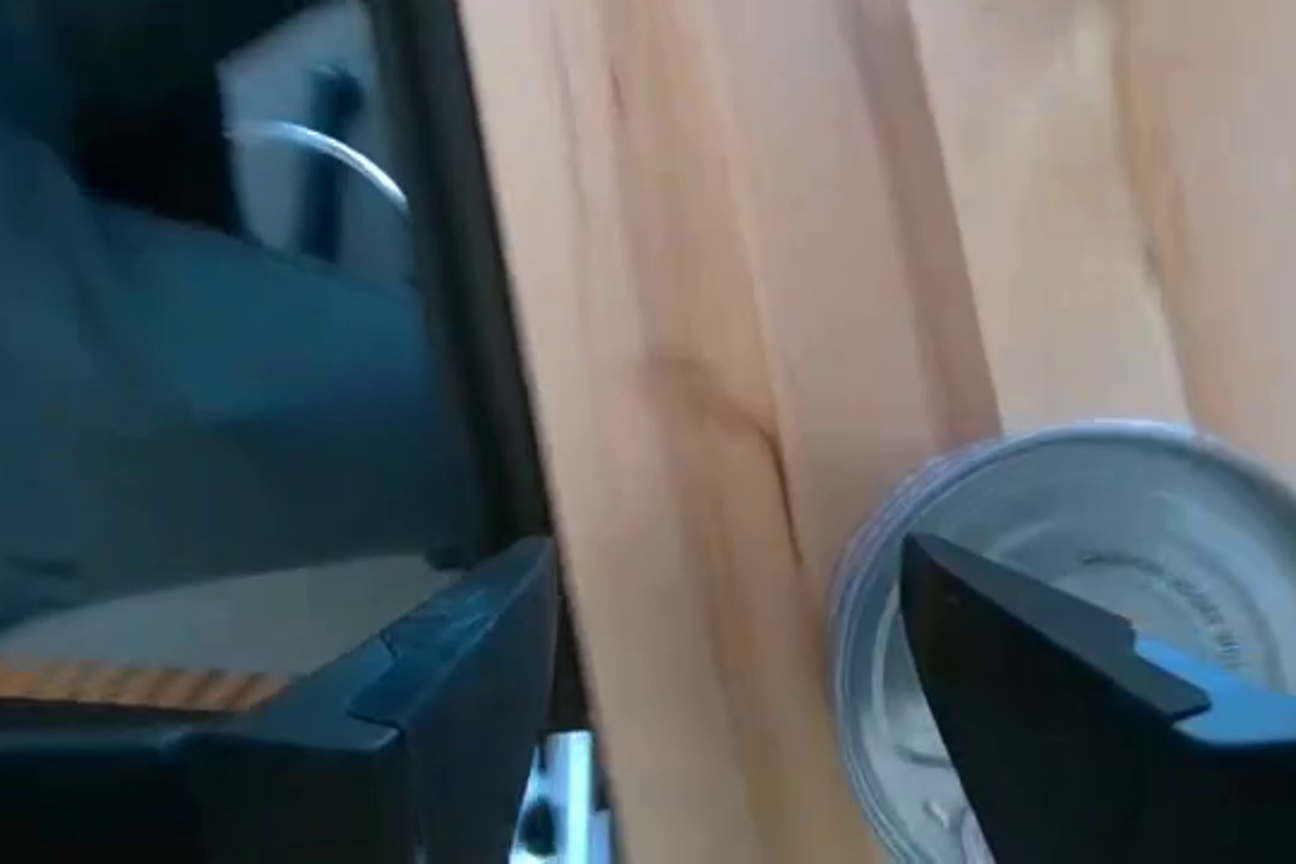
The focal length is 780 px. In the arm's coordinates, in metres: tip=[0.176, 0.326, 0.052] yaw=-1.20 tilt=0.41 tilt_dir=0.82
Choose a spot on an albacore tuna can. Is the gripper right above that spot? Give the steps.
Albacore tuna can: pixel (1114, 505)
Spot straight below the gripper: (769, 524)
Offset right in the image ≈ 0.059 m
Offset up in the image ≈ 0.007 m
Image right, in the arm's axes = (cos(yaw), sin(yaw)) = (cos(-1.20), sin(-1.20)) = (0.362, -0.932)
Image up, in the arm's axes = (-sin(yaw), cos(yaw)) = (0.932, 0.362)
Move = offset right × image right + offset up × image up = 0.059 × (0.362, -0.932) + 0.007 × (0.932, 0.362) = (0.028, -0.052) m
Goal = tip + move = (0.176, 0.326) + (0.028, -0.052) = (0.204, 0.274) m
Distance to move = √(0.028² + (-0.052)²) = 0.059 m
Lined up (within 0.02 m)? 0.059 ≥ 0.02, so no
